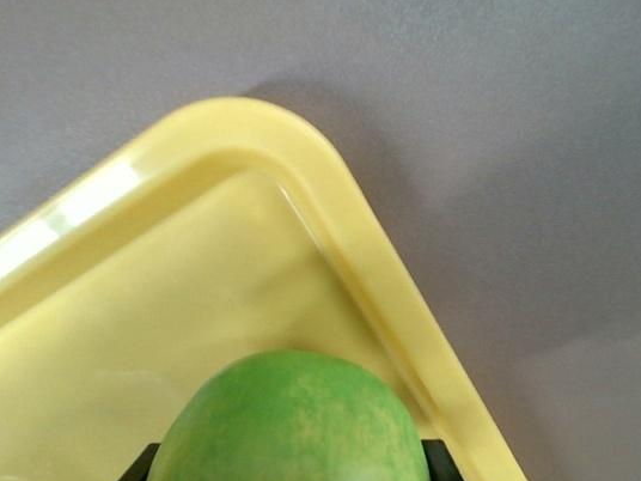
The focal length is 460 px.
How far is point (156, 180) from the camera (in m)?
0.13
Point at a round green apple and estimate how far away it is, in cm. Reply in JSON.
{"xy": [291, 467], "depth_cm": 10.7}
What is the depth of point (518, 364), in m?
0.19
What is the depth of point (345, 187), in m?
0.13
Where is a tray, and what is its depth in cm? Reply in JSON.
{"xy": [224, 239], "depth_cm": 16.1}
